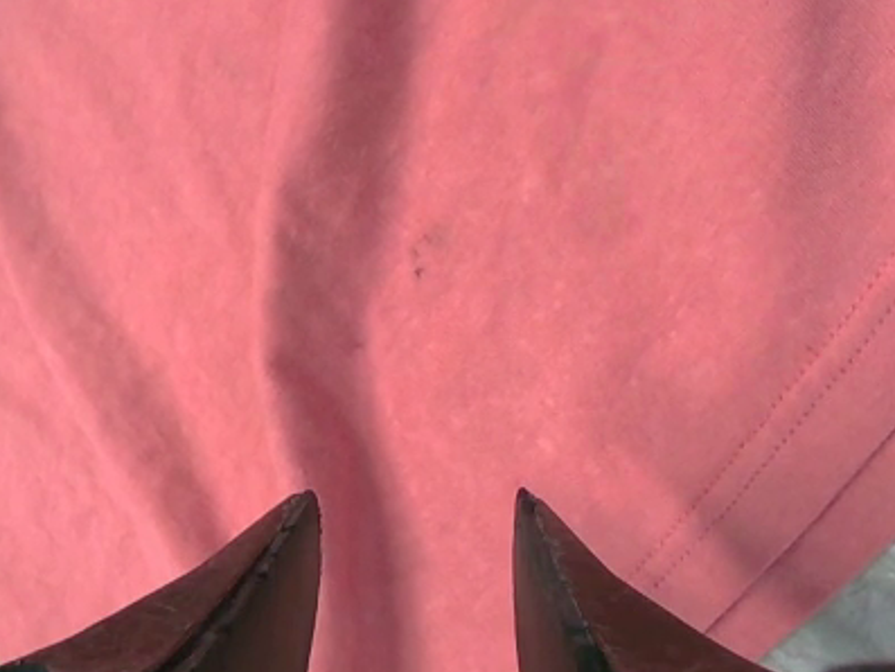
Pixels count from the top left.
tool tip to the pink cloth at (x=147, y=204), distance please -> 14.0 cm
